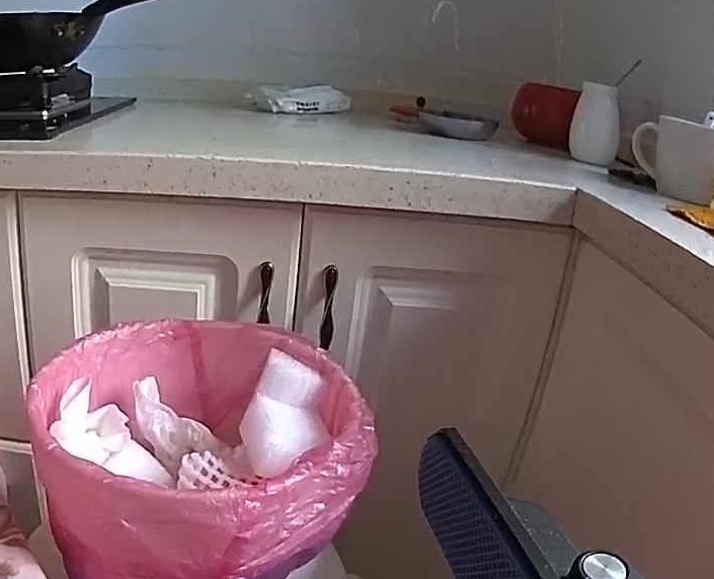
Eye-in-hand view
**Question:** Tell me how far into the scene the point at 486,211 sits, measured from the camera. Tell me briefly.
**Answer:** Roughly 59.9 cm.

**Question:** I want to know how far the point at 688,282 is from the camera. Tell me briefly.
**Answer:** Its depth is about 42.0 cm.

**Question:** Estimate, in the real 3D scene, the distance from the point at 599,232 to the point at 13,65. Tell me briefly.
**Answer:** roughly 74.5 cm

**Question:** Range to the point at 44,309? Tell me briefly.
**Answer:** Close to 61.0 cm.

